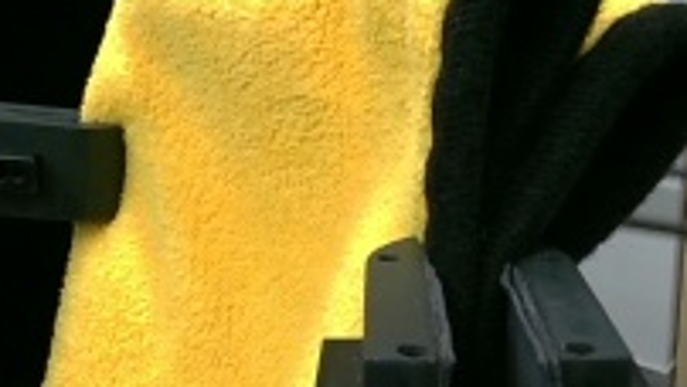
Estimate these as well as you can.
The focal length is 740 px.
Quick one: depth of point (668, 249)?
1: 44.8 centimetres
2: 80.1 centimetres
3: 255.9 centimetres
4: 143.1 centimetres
4
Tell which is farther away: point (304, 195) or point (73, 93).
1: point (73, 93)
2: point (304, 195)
1
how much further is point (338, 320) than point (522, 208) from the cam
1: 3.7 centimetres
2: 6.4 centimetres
1
